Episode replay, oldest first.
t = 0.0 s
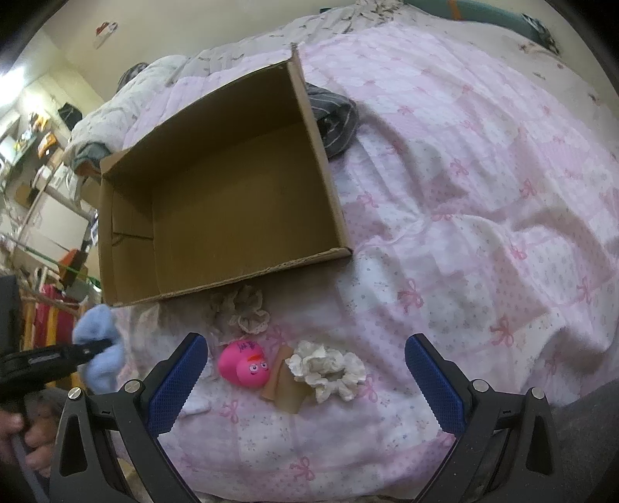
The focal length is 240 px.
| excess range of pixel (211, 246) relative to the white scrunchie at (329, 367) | 112 mm |
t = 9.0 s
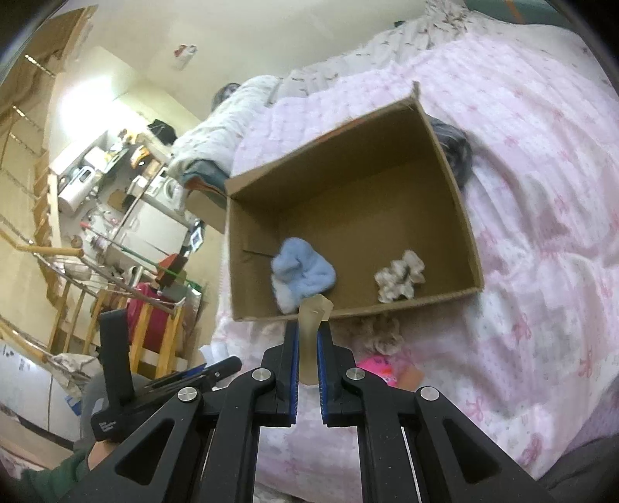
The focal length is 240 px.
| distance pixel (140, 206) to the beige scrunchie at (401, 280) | 2905 mm |
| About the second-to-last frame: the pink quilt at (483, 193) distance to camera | 191 mm |
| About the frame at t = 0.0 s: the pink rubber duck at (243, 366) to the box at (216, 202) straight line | 201 mm |
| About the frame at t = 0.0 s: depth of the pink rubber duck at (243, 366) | 175 mm |
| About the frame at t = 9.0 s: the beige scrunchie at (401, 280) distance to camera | 248 mm |
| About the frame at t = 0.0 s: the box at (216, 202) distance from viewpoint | 276 mm |
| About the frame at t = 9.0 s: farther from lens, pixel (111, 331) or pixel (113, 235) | Pixel (113, 235) |
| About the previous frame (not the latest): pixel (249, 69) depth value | 519 mm |
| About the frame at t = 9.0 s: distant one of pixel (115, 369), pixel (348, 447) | Pixel (348, 447) |
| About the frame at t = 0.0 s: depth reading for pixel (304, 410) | 174 mm |
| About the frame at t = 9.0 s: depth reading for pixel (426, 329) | 211 mm |
